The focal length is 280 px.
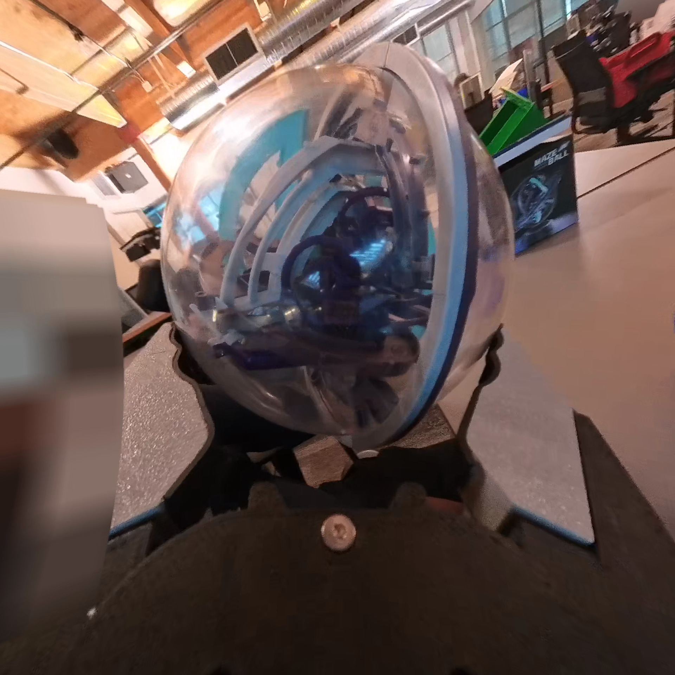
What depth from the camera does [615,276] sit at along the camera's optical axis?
0.41 m

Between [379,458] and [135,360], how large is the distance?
1.682ft

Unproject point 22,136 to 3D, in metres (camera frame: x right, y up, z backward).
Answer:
(-4.330, 2.768, -3.895)

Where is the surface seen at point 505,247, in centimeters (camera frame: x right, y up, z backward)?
(5.9, 3.1, -9.9)

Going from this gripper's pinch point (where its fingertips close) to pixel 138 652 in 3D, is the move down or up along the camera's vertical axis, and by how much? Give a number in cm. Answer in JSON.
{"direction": "down", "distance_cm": 5.6}

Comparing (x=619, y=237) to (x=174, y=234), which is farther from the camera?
(x=619, y=237)

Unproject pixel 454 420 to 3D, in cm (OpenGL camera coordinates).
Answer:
(14.4, -10.2, -35.0)

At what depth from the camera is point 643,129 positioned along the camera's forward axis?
2.33m

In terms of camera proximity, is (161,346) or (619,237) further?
(619,237)

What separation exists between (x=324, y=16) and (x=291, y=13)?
1.321ft

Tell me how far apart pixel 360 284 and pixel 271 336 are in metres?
0.04

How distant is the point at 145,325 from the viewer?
6.777 ft

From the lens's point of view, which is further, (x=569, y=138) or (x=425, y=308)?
(x=569, y=138)

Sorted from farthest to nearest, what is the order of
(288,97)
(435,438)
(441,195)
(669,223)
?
(435,438)
(669,223)
(288,97)
(441,195)

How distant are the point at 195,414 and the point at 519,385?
9.6 cm

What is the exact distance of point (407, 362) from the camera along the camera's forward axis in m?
0.09

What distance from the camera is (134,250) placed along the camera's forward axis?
192.2 cm

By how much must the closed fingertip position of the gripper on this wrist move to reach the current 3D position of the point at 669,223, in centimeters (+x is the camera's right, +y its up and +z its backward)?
(51.8, 16.4, -28.9)

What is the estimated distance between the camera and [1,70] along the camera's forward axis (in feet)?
8.33

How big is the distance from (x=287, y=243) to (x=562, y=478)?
0.10 metres

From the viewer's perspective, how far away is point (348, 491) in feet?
1.57

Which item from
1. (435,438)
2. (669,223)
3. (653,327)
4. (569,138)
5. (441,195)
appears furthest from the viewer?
(435,438)

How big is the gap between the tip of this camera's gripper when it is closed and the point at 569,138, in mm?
634

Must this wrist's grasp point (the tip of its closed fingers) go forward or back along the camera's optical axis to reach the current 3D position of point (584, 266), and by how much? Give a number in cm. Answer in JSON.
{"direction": "forward", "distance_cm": 30.6}

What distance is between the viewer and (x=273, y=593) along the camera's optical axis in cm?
4.3

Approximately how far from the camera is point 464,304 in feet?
0.24

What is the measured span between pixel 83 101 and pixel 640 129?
570.6 centimetres
